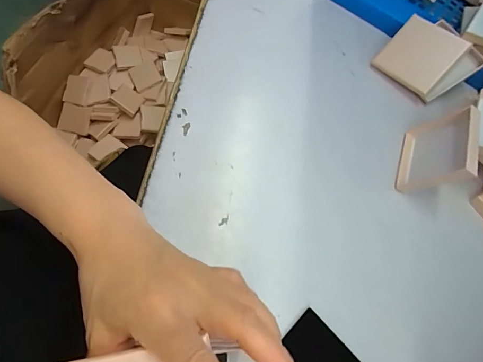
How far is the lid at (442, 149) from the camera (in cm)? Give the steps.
Edges: (474, 106), (397, 190)
Real size ≈ 11.3 cm
Size in pixels = √((474 - 397)² + (190 - 106)²) = 114 px
Focal length ≈ 340 px
Distance = focal length · real size / size in pixels = 340 · 11.3 / 114 = 33.7 cm
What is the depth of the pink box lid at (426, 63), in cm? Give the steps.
Edges: (441, 27), (399, 83)
Real size ≈ 8.3 cm
Size in pixels = √((441 - 399)² + (83 - 27)²) = 70 px
Distance = focal length · real size / size in pixels = 340 · 8.3 / 70 = 40.3 cm
